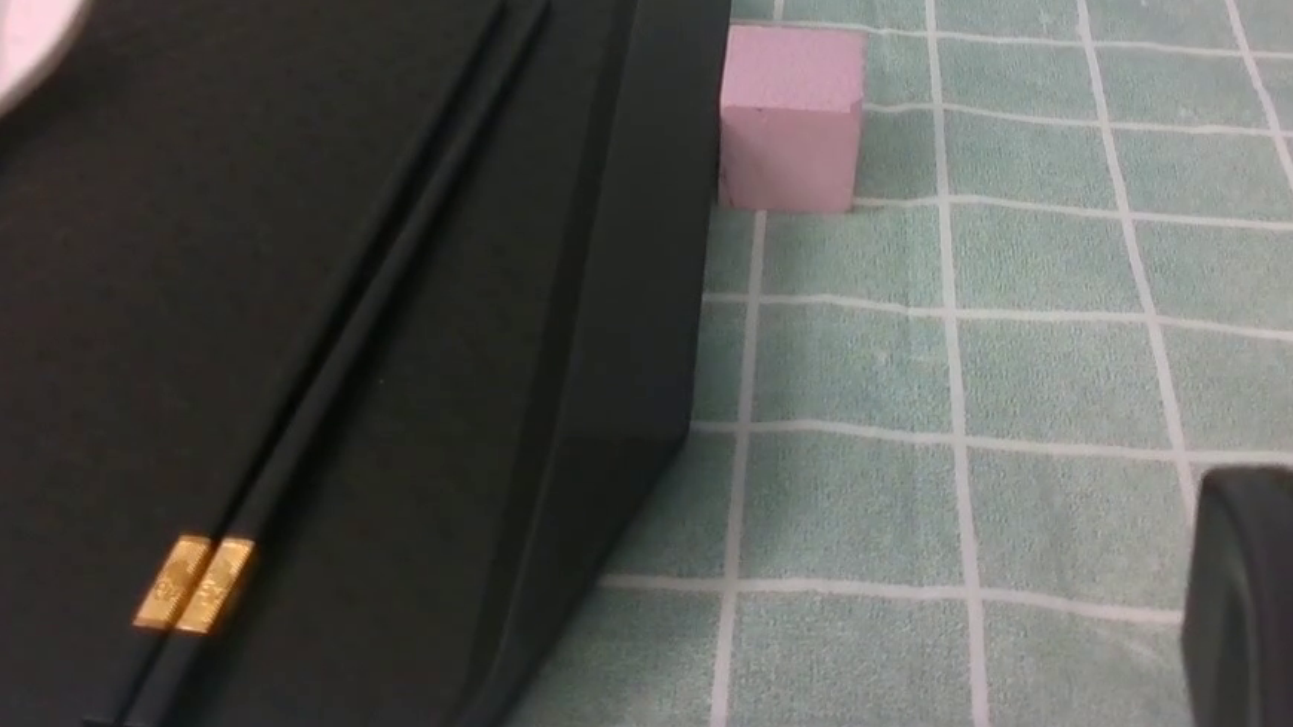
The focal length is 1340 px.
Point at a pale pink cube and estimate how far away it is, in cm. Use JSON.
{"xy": [788, 121], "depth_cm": 33.2}
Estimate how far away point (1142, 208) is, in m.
0.354
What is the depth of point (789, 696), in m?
0.247
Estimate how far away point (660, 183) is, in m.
0.313
